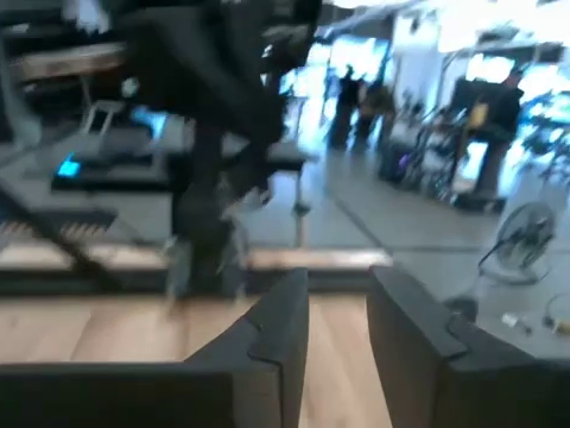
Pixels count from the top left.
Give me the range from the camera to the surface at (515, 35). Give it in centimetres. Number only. 440.8
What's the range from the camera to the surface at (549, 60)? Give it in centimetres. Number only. 430.7
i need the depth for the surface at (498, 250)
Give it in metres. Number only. 2.839
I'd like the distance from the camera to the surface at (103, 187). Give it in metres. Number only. 1.016
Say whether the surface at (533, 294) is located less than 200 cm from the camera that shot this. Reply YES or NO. NO.
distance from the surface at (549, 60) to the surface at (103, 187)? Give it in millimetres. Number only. 5134
